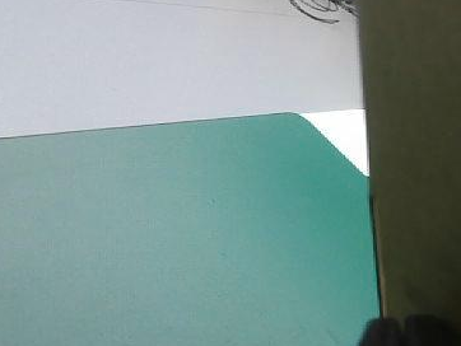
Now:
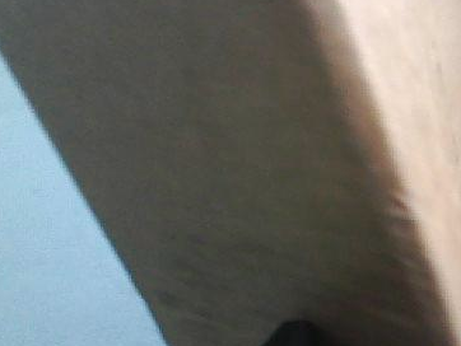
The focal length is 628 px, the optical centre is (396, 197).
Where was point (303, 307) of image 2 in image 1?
moved
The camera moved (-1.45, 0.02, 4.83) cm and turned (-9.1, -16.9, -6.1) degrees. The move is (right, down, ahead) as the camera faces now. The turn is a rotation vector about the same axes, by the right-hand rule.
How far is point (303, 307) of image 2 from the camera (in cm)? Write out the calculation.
Same point in image 1: it moved, so can't triangulate
Depth: about 11.5 cm
